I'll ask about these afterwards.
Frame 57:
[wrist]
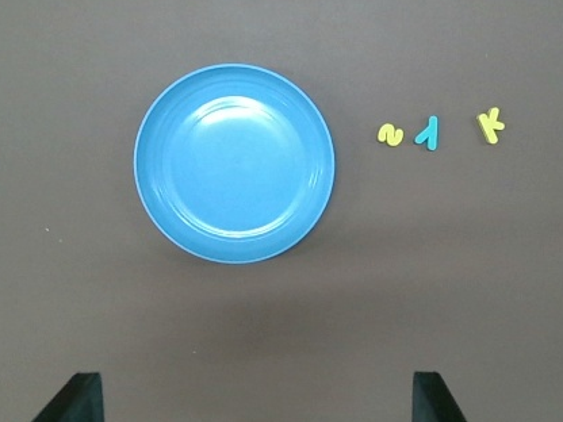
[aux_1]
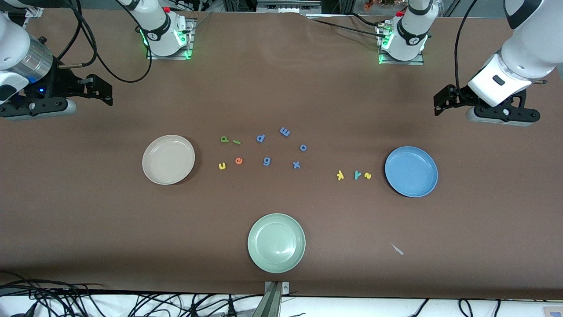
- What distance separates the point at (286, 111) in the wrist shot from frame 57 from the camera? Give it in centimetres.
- around 52.0cm
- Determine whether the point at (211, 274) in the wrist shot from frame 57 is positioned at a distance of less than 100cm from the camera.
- yes
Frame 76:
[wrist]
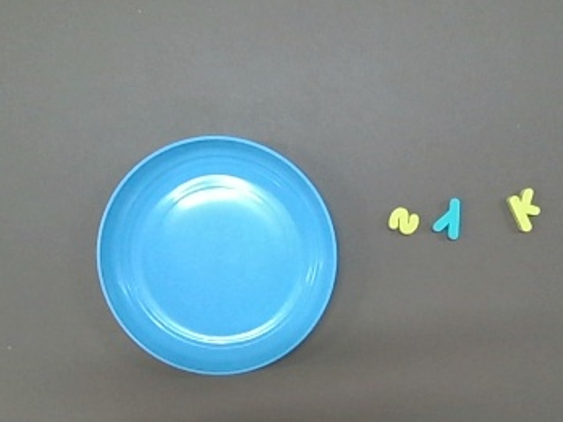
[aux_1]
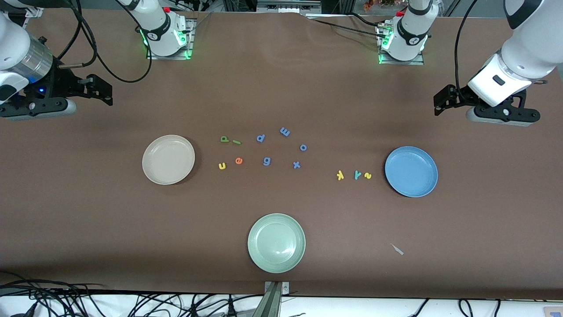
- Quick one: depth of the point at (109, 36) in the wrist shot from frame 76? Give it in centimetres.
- around 53.9cm
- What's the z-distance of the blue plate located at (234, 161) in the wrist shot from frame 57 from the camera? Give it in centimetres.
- around 53.3cm
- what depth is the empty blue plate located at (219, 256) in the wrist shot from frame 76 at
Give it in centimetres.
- around 53.3cm
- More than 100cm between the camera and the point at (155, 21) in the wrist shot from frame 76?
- no
